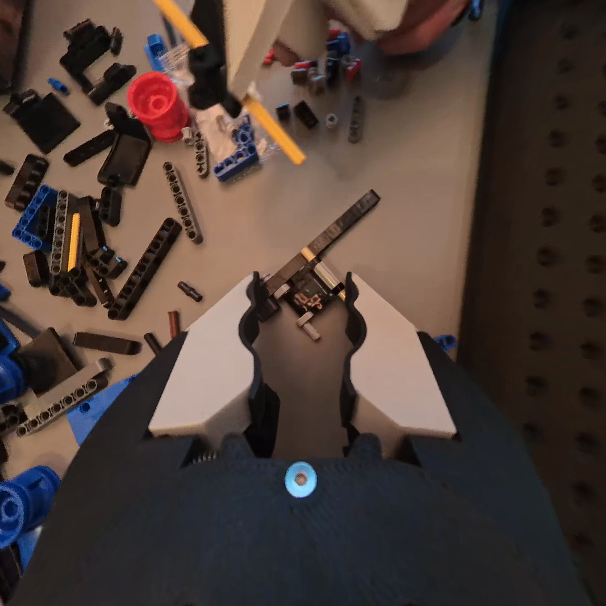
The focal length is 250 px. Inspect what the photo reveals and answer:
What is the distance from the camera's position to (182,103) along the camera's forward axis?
0.533 ft

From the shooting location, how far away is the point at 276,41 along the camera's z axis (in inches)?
4.67

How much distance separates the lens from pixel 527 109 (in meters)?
0.139

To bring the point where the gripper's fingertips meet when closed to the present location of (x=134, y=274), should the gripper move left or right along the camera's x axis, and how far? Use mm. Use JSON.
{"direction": "left", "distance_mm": 103}

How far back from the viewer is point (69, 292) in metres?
0.155

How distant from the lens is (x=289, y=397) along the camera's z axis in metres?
0.149

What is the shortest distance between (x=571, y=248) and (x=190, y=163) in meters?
0.224

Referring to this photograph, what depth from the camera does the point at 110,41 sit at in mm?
179

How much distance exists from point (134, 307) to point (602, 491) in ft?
0.852

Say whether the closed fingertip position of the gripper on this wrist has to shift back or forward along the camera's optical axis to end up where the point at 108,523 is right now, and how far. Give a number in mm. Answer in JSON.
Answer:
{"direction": "back", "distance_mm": 105}

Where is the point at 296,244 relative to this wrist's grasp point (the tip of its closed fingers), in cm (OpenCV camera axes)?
(-0.4, -2.1, 0.7)

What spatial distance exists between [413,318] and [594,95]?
15.1 cm

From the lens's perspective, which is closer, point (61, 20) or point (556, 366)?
point (556, 366)

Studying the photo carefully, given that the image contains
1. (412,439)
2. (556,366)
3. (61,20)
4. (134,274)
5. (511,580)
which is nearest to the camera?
(511,580)

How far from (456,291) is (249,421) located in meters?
0.136

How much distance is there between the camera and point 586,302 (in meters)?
0.126

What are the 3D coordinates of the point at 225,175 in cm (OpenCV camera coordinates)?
(-4.9, -8.0, 16.0)

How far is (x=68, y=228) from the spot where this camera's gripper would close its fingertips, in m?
0.154

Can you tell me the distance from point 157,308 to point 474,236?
195 millimetres

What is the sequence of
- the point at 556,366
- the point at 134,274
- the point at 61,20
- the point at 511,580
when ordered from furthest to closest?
the point at 61,20 > the point at 134,274 > the point at 556,366 > the point at 511,580

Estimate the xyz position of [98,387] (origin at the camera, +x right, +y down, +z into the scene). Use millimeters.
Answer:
(-121, 50, 150)

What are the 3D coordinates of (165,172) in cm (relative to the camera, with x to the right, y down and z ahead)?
(-8.7, -8.2, 16.1)

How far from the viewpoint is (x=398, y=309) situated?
150mm

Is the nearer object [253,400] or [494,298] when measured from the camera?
[253,400]

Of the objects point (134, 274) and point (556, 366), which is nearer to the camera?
point (556, 366)

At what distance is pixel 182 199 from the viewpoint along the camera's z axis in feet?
0.529

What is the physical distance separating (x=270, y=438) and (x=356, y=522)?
4.40 inches
